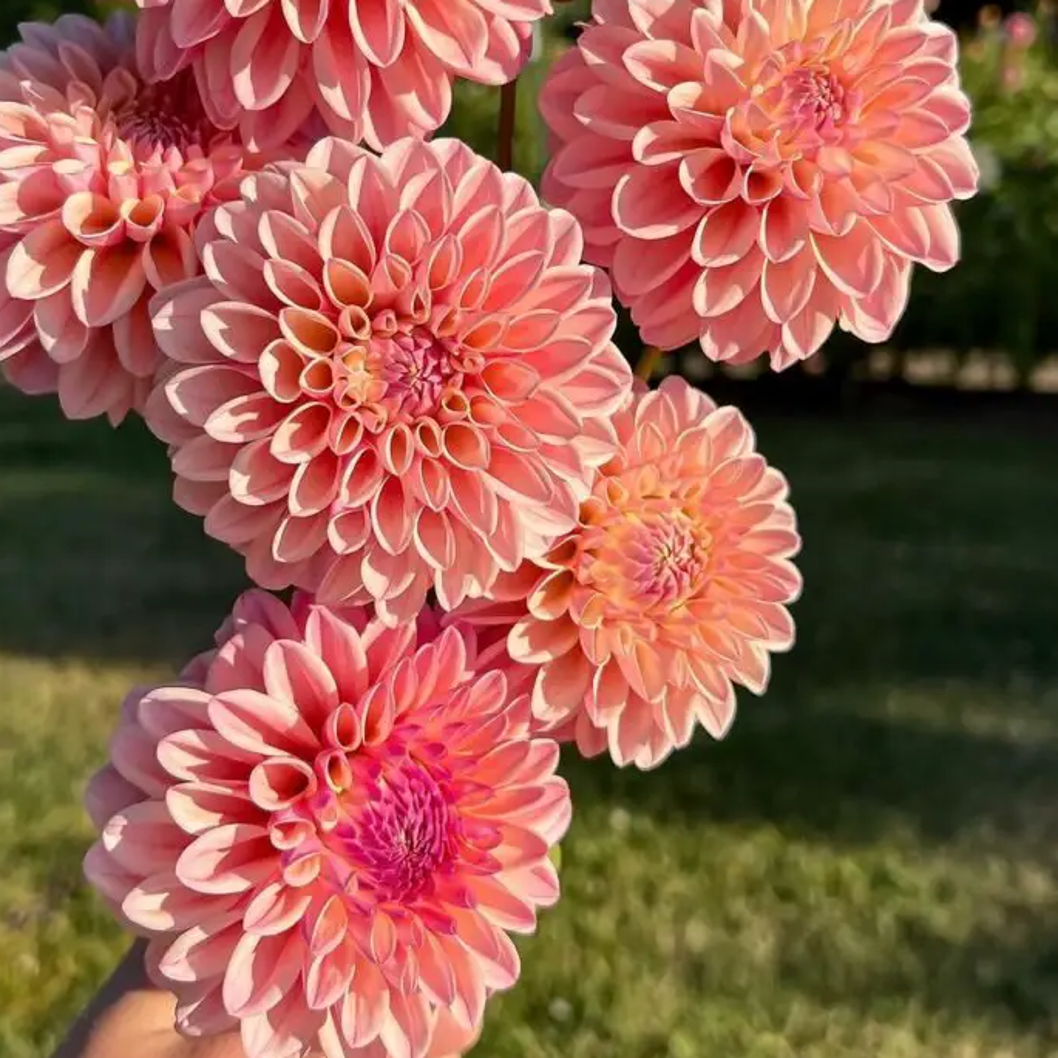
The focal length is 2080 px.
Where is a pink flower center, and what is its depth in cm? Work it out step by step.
Pixel: (399, 830)
Edge pixels: (394, 901), (403, 756)
Size in the image = √((403 − 394)² + (901 − 756)²) = 145 px
Actual size ≈ 3.2 cm
Distance from the camera = focal length × actual size ÷ size in the image = 2080 × 3.2 ÷ 145 = 45.9 cm
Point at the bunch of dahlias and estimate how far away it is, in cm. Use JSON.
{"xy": [416, 329], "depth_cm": 44.5}
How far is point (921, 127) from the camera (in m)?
0.466
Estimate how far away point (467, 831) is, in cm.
45.8
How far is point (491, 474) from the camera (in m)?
0.443
